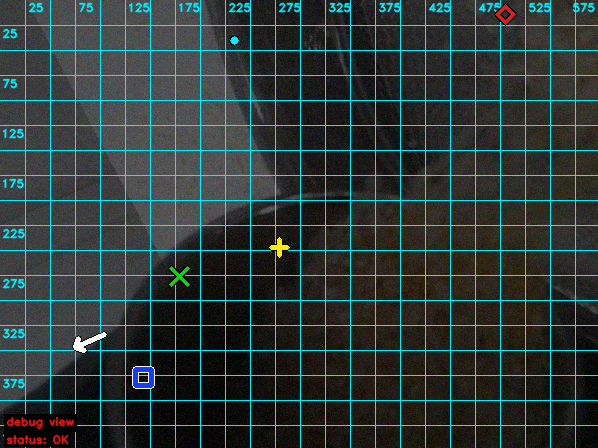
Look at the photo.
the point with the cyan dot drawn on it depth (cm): 15
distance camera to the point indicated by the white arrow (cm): 81
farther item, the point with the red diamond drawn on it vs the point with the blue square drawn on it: point with the red diamond drawn on it
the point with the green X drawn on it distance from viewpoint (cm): 10
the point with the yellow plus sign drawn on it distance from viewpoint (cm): 11
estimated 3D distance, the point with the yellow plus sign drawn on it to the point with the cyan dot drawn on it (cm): 7
